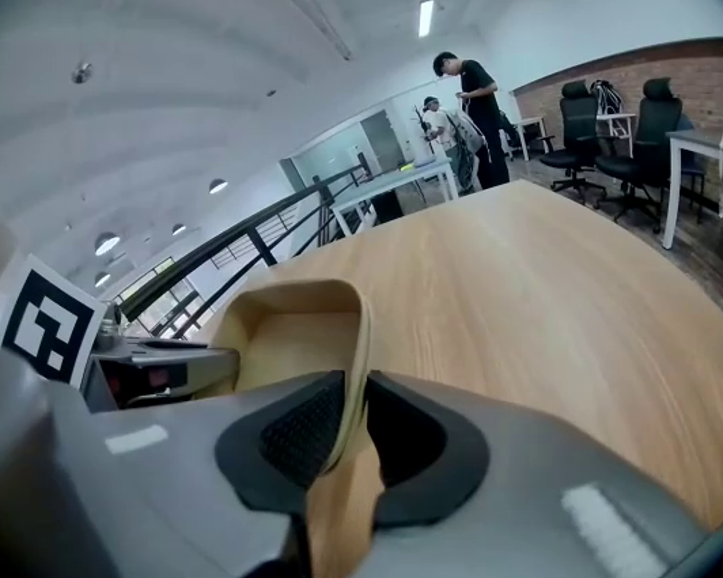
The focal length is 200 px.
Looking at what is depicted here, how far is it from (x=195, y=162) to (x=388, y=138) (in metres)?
5.38

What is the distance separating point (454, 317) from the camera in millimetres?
258

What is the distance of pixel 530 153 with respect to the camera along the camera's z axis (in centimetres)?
296.4

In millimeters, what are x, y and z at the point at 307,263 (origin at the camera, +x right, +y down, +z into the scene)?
(-190, -90, 700)

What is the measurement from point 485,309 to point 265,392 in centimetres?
26.0

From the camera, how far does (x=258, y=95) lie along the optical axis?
3.03m

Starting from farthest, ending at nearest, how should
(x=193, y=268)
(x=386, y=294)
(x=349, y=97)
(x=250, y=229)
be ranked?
(x=349, y=97) > (x=250, y=229) > (x=193, y=268) > (x=386, y=294)

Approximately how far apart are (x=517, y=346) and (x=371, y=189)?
6.121 feet

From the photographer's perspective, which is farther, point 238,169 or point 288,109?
point 238,169

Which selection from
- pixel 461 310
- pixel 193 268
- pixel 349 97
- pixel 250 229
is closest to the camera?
pixel 461 310

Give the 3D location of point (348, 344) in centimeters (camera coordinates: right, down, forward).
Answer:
(-0.9, 4.0, 14.5)

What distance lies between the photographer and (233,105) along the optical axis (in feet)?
9.27

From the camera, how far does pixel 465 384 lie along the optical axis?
0.612 ft

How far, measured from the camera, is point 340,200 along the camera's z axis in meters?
2.03

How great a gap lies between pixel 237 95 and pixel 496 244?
200.55 inches

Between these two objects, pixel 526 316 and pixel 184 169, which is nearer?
pixel 526 316

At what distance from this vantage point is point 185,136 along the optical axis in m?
2.70

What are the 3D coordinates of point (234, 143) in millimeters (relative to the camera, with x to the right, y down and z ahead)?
(-3388, -3818, 4089)

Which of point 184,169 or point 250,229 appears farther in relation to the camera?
point 184,169

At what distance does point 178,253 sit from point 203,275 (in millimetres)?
1162

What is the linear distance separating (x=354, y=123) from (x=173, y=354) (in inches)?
255.52

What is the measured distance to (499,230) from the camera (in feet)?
1.17

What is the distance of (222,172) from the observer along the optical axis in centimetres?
457.7
